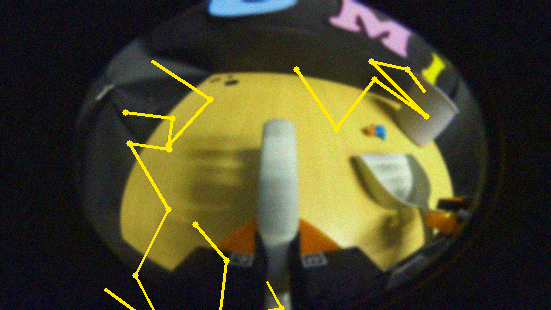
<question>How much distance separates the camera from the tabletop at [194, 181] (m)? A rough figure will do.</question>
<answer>0.21 meters</answer>
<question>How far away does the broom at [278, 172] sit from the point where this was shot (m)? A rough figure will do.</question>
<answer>0.12 meters</answer>
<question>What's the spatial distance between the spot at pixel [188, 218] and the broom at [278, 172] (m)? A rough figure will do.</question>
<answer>0.18 meters</answer>
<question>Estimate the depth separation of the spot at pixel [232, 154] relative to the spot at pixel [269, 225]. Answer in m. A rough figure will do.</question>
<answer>0.15 meters</answer>
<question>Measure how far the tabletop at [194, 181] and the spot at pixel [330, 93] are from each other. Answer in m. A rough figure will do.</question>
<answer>0.50 meters</answer>
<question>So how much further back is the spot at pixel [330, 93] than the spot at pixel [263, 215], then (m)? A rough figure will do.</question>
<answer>0.31 meters</answer>
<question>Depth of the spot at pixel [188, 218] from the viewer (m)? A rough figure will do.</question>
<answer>0.17 meters</answer>
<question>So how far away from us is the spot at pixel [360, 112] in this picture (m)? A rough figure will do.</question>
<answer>0.36 meters</answer>
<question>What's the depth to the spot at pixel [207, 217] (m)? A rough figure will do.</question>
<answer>0.18 meters</answer>
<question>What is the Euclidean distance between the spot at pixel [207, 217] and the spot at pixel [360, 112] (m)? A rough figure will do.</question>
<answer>0.50 meters</answer>
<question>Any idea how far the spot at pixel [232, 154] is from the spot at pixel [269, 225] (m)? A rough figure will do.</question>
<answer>0.18 meters</answer>
